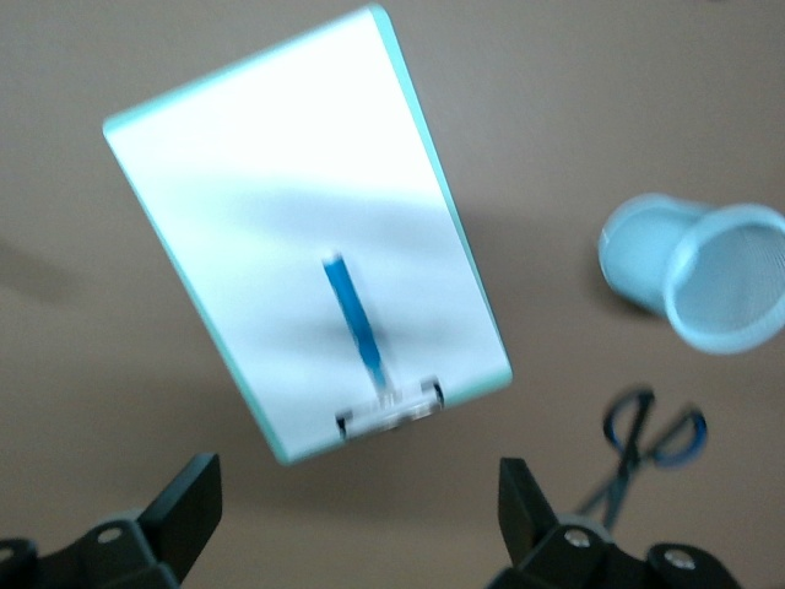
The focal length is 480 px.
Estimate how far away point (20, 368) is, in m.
0.393
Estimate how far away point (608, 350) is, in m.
0.412
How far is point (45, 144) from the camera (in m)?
0.345
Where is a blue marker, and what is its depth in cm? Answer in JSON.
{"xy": [336, 270], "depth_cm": 37.1}
